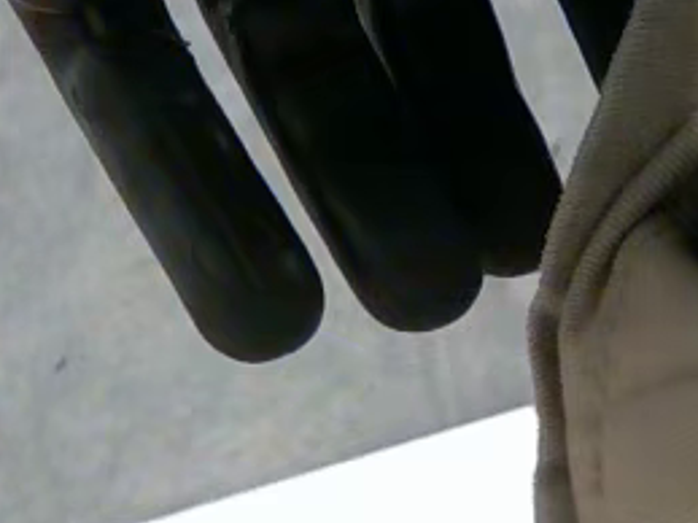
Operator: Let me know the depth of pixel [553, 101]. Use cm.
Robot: 65.1cm
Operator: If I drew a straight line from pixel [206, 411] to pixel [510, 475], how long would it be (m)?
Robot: 0.188m
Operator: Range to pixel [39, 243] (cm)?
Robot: 60.6cm
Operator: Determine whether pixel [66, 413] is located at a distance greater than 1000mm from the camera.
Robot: no
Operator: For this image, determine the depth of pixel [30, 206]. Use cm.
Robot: 60.3cm
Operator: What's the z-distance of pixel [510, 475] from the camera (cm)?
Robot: 54.2cm
